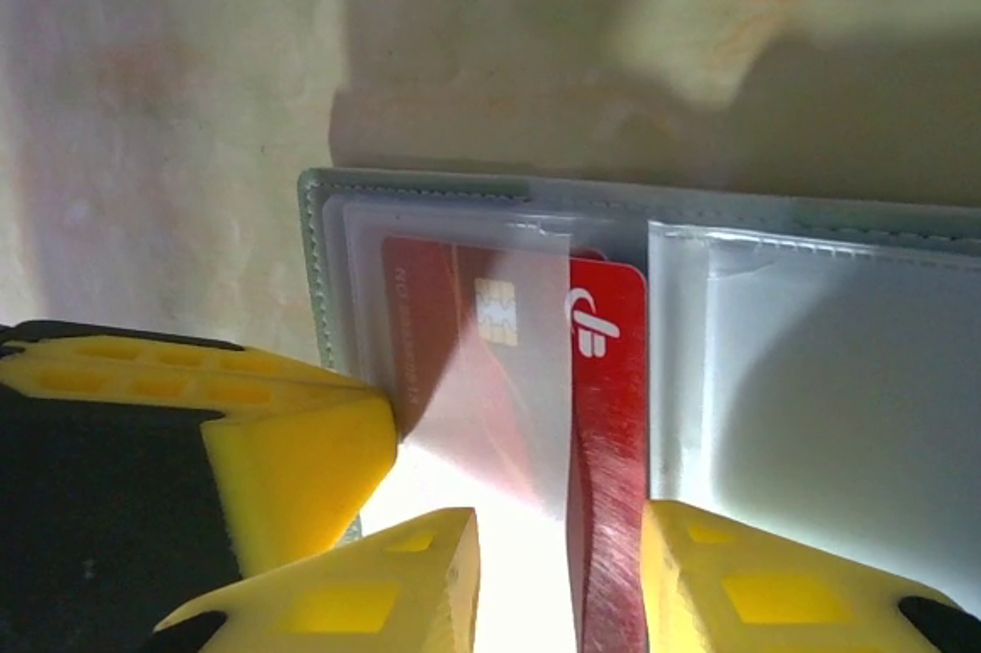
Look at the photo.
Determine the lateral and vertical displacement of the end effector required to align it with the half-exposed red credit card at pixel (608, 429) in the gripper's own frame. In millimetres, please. Right 7 mm; up 9 mm.
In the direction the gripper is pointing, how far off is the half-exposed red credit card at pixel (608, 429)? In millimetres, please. 13 mm.
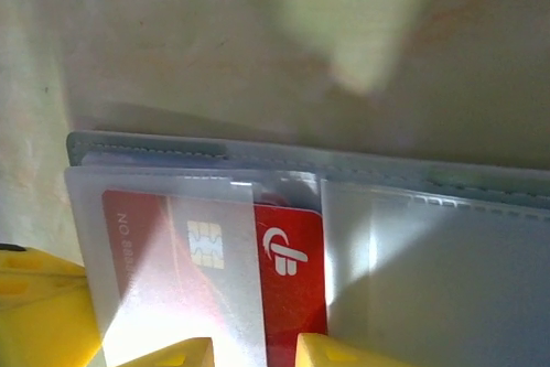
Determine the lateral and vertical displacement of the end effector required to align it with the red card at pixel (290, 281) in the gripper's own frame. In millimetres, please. Right 7 mm; up 19 mm.
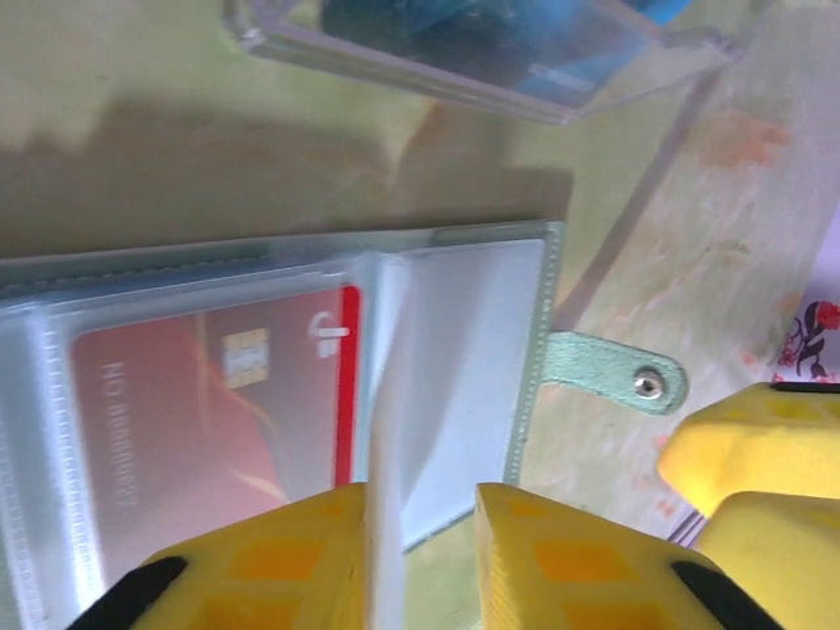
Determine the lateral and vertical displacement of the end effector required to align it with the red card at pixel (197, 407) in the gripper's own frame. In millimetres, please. Left 41 mm; up 13 mm.
